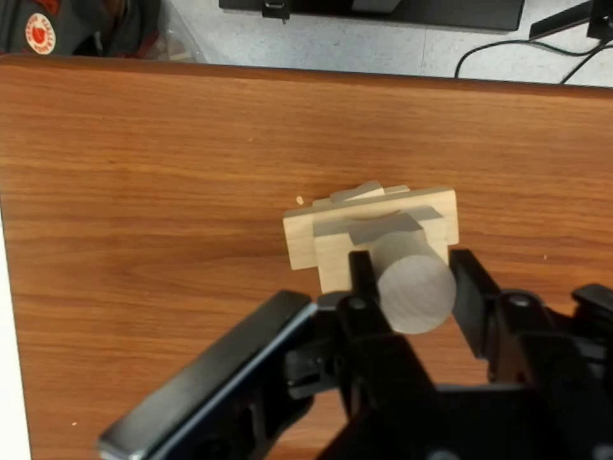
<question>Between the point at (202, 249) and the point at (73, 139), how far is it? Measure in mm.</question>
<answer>102</answer>
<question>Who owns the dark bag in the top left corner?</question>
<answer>The photo can't show who owns the bag.</answer>
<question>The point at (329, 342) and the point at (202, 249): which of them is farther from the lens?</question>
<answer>point at (202, 249)</answer>
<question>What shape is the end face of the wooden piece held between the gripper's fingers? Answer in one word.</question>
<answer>Round</answer>
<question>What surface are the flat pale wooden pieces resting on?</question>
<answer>A brown wood-grain tabletop</answer>
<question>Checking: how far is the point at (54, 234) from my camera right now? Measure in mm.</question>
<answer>312</answer>
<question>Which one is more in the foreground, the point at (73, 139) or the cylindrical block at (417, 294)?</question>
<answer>cylindrical block at (417, 294)</answer>
